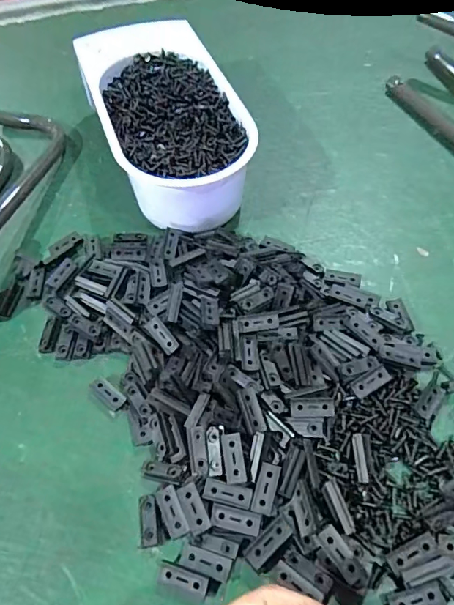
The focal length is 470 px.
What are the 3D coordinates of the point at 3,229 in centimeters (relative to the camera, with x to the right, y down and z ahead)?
(-24.4, -7.9, 51.0)

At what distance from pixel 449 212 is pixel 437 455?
275mm

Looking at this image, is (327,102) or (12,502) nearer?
(12,502)

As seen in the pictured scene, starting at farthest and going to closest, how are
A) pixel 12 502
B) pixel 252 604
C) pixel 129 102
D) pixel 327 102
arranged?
pixel 327 102 > pixel 129 102 > pixel 12 502 > pixel 252 604

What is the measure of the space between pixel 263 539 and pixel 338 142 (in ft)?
1.51

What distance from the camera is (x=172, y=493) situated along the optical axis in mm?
338

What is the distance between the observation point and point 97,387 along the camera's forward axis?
1.318 feet

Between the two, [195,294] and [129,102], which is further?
[129,102]

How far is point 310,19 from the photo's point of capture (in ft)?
2.42

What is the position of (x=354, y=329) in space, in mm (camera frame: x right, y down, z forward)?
(111, 23, 405)

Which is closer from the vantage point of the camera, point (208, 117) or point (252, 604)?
point (252, 604)

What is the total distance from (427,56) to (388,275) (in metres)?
0.38

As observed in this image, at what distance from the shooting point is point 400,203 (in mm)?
517

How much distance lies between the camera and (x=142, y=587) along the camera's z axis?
318 millimetres

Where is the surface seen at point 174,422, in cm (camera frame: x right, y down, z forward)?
(-4.1, 9.3, 36.4)

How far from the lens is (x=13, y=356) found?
427mm

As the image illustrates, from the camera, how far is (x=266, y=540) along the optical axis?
31.7 centimetres

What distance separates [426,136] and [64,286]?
1.510 feet

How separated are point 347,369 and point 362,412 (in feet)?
0.12

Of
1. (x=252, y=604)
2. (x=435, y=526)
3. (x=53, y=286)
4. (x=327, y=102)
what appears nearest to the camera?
(x=252, y=604)

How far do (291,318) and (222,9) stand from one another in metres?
0.62

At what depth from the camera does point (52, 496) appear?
14.18 inches

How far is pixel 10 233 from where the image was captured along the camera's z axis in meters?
0.51
